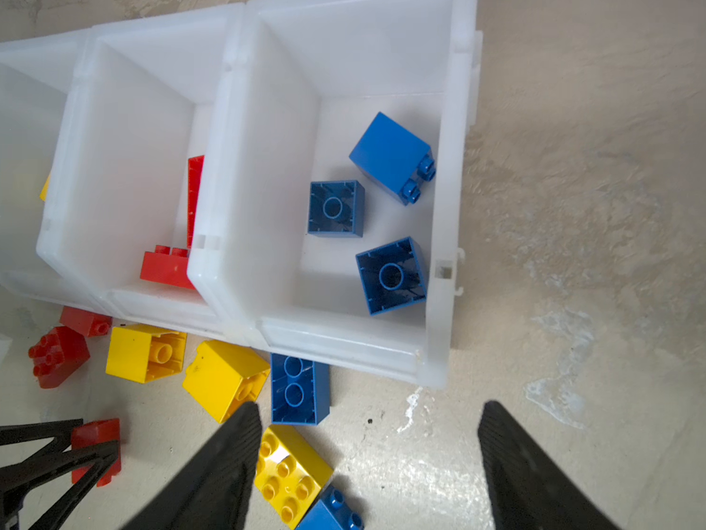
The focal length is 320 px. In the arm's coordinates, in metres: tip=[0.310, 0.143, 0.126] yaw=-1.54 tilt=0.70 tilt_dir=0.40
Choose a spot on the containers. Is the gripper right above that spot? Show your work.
Containers: at (354, 45)
Spot straight below the gripper: (411, 378)
Offset right in the image: about -0.026 m
Offset up in the image: about 0.168 m
Image right, in the arm's axes = (cos(yaw), sin(yaw)) = (cos(-1.54), sin(-1.54)) = (0.031, -1.000)
Image up, in the arm's axes = (-sin(yaw), cos(yaw)) = (1.000, 0.031)
Move = offset right * image right + offset up * image up = -0.026 * (0.031, -1.000) + 0.168 * (1.000, 0.031) = (0.167, 0.031) m
Goal = tip + move = (0.310, 0.143) + (0.167, 0.031) = (0.477, 0.174) m
Distance to move = sqrt(0.167^2 + 0.031^2) = 0.170 m
Lined up (within 0.02 m)? 0.170 >= 0.02, so no
